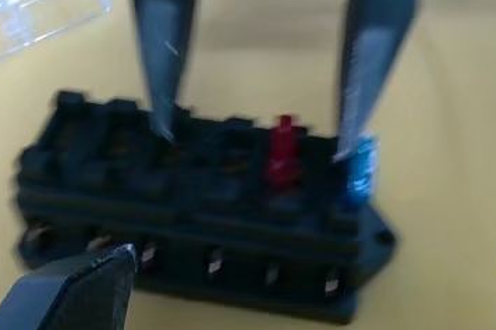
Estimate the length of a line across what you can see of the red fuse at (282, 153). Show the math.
Actual size ≈ 2.1 cm
Endpoints: (282, 114), (282, 191)
Apparent size = 191 − 114 = 77 px
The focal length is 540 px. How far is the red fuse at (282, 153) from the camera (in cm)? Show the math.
Depth = focal length × actual size ÷ apparent size = 540 × 2.1 ÷ 77 = 14.7 cm
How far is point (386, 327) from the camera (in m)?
0.14
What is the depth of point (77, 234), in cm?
15.0
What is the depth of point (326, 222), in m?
0.13
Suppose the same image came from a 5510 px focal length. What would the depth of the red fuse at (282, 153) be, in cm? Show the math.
Depth = focal length × actual size ÷ apparent size = 5510 × 2.1 ÷ 77 = 150.3 cm
